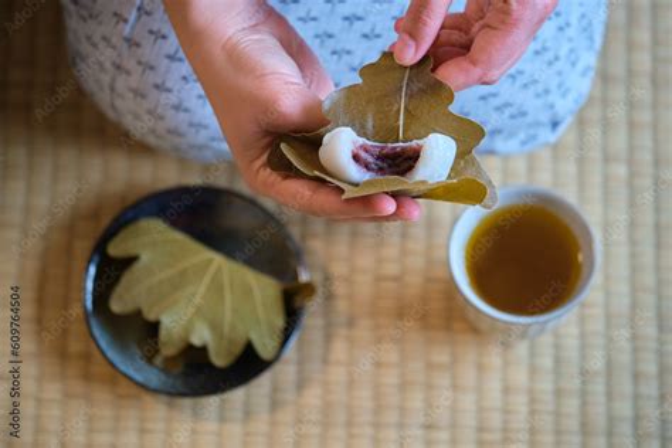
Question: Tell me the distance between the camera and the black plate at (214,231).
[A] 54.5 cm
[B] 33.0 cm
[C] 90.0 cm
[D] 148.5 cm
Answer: C

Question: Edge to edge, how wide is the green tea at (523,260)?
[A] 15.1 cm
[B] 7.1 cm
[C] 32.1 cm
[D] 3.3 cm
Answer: B

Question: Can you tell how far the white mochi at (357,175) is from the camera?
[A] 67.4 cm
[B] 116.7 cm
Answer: A

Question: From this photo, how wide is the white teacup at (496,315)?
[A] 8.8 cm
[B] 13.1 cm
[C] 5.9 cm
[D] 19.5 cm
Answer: A

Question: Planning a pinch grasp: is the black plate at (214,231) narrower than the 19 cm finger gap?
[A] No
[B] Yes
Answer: B

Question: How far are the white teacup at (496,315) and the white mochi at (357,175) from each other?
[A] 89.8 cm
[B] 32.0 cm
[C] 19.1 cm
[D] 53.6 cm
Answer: C

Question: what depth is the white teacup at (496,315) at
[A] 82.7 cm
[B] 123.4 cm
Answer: A

